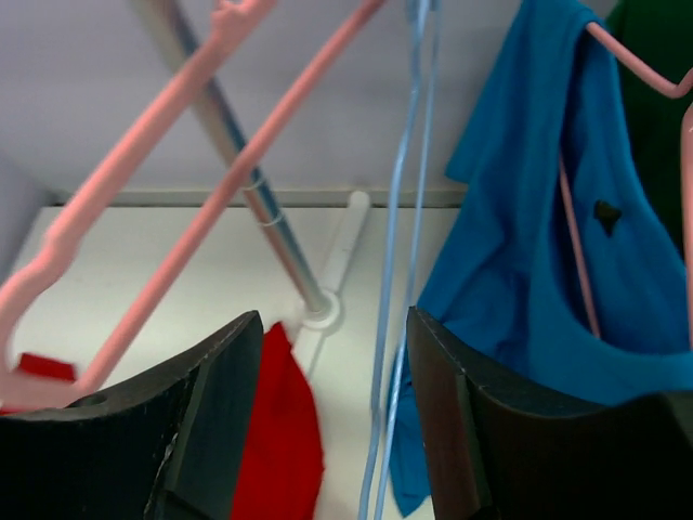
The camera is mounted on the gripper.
Question: Which half of the frame is the better place to drop a tool that must not touch the part of the blue shirt at column 501, row 287, right or left?
Answer: left

Question: Which of the image's two halves, left or right, should you print if you want the part of the blue shirt at column 501, row 287 in the print?
Answer: right

